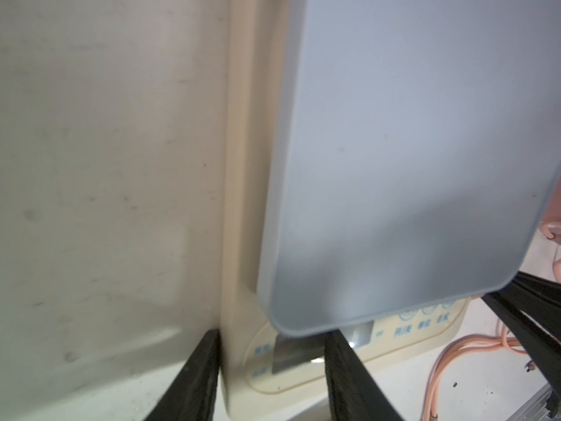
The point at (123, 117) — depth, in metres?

Approx. 0.061 metres

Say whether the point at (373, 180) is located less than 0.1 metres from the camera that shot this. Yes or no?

Yes

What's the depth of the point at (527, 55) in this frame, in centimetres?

Approx. 6.7 centimetres

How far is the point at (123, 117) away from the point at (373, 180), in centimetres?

Approx. 6.8 centimetres

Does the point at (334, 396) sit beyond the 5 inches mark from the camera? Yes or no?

No

